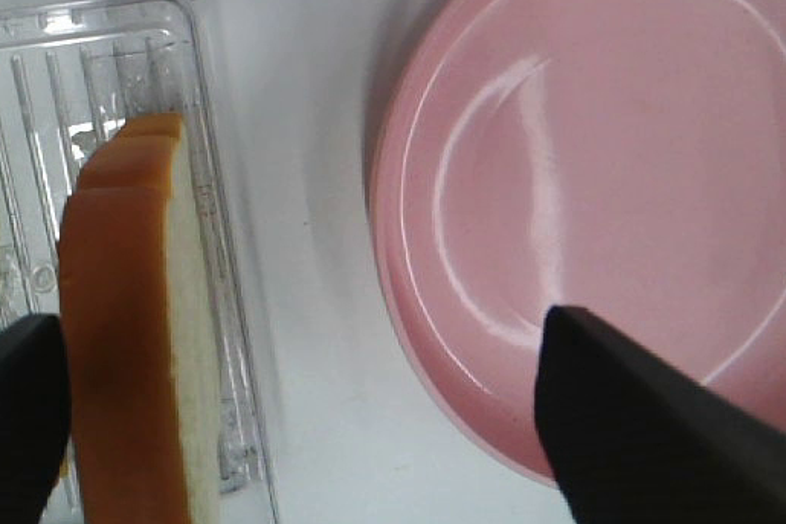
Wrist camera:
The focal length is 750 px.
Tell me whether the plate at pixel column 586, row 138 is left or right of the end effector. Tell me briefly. Right, no doubt.
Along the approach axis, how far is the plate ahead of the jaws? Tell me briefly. Approximately 0.162 metres.
